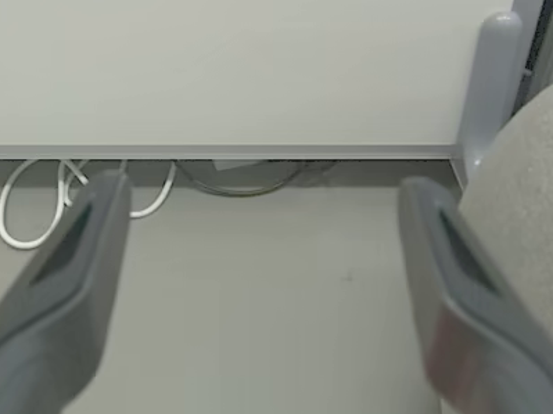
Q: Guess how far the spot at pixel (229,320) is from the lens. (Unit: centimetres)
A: 67
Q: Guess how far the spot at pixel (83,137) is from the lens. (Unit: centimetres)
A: 72
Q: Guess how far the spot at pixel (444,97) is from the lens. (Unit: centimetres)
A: 69
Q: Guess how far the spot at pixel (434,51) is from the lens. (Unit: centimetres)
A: 66
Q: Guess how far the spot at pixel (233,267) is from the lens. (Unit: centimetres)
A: 72
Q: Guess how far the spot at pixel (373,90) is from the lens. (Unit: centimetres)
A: 69
